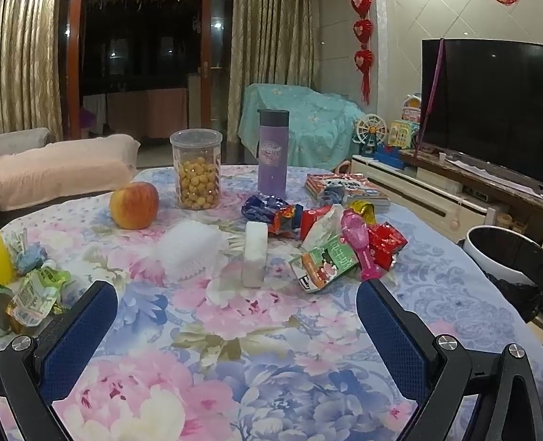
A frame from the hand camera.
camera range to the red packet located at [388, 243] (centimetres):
37.7
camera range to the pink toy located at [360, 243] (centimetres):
37.4
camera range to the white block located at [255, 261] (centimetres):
32.5
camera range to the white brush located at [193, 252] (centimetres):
34.0
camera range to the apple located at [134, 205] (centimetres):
43.4
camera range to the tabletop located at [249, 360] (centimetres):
24.4
